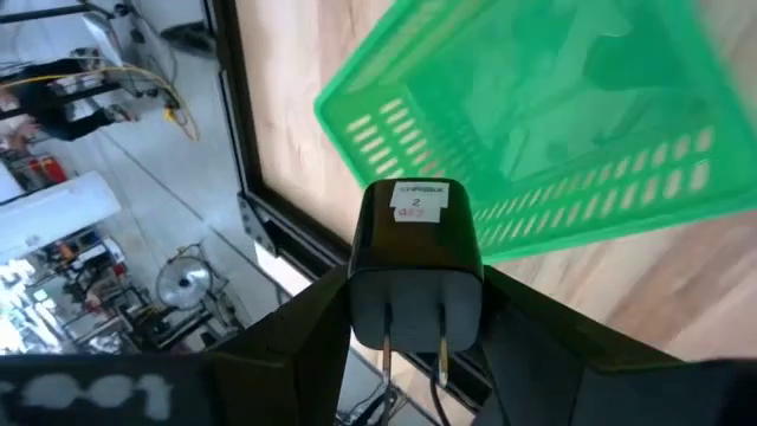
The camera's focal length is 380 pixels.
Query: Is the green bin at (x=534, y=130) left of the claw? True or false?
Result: False
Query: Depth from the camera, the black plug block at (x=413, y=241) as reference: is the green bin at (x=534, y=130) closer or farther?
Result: farther
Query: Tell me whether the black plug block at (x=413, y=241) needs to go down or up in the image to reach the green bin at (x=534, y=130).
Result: up
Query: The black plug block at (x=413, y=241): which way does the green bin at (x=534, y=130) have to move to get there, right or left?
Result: left
